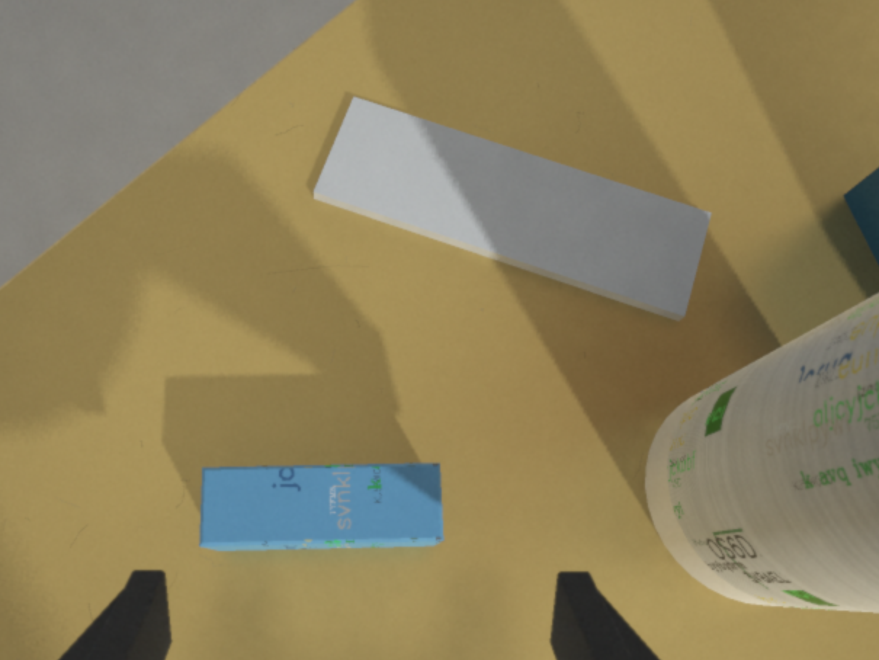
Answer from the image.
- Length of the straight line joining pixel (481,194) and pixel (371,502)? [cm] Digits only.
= 9.9
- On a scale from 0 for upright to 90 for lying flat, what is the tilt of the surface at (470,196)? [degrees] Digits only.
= 90
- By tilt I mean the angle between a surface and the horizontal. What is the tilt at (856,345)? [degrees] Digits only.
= 90
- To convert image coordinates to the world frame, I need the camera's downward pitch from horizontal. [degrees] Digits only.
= 70
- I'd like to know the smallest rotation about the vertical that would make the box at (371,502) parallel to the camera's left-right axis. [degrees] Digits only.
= 3
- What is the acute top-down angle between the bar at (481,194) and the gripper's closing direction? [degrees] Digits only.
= 19
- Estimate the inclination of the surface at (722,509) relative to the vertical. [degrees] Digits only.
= 0
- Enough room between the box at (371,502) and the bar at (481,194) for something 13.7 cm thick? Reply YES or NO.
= NO
